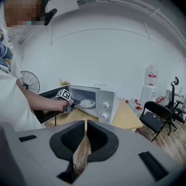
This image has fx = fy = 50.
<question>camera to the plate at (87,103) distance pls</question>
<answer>51.8 cm</answer>
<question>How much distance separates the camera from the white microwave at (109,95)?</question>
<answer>26.2 cm</answer>
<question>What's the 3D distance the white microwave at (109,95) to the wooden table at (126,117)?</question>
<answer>30.9 cm</answer>
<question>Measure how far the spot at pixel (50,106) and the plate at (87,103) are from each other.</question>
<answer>32.4 cm</answer>
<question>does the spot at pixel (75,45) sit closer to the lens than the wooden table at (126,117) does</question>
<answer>no</answer>
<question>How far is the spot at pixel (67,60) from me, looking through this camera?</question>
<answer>100.9 cm</answer>
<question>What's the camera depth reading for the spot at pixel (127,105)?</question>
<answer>57.0 cm</answer>
